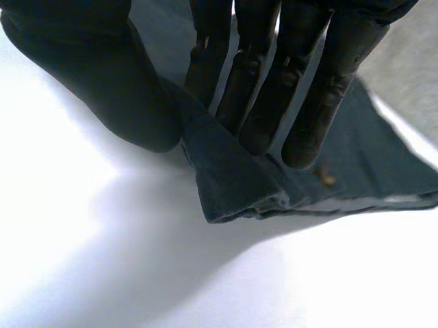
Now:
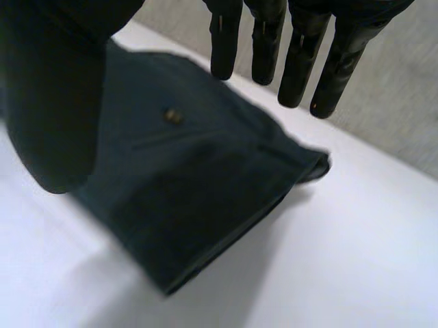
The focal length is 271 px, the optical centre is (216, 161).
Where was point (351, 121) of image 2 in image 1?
out of view
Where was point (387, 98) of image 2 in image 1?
out of view
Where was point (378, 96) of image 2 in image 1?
out of view
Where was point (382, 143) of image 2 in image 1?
out of view
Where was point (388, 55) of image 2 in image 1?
out of view
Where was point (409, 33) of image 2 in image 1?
out of view
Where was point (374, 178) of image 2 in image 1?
out of view
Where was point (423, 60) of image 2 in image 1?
out of view
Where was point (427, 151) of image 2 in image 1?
out of view
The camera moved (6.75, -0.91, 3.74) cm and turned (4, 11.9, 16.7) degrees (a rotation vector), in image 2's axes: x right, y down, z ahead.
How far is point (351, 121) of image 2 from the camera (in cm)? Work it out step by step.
In image 1: out of view, so can't triangulate
Estimated depth: about 56.8 cm
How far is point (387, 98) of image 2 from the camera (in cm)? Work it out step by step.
In image 1: out of view, so can't triangulate
Estimated depth: about 52.4 cm
